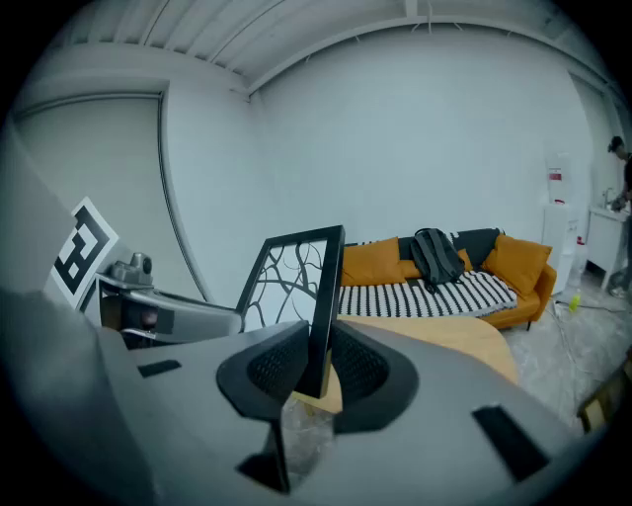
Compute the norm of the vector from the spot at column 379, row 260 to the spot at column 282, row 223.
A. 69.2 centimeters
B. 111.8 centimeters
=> B
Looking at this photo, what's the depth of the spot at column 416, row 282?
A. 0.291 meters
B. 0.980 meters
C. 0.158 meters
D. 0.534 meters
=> B
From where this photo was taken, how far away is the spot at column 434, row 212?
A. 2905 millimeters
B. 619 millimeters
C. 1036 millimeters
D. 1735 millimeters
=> C
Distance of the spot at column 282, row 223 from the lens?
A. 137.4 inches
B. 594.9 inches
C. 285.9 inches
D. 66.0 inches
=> D
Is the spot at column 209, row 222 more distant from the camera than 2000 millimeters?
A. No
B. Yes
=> A
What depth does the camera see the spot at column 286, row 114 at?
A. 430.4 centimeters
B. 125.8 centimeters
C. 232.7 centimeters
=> B
